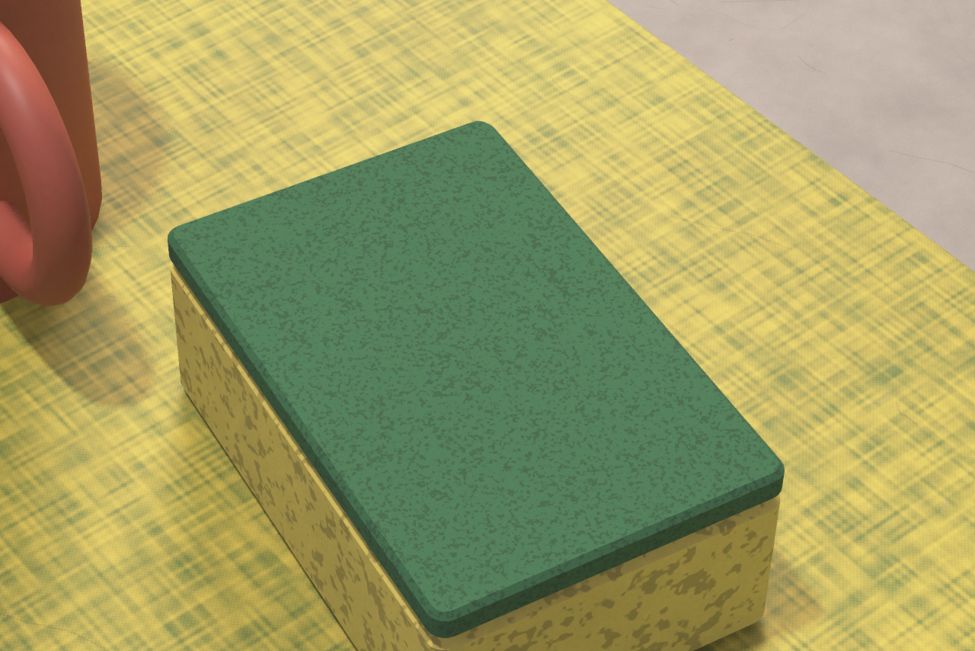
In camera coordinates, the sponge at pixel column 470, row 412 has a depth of 0.421 metres.
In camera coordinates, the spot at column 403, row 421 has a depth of 0.419 metres.
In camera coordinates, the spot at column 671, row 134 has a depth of 0.529 metres.
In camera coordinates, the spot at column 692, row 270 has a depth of 0.501 metres.
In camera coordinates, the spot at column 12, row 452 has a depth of 0.464 metres.
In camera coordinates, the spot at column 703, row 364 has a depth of 0.483 metres.
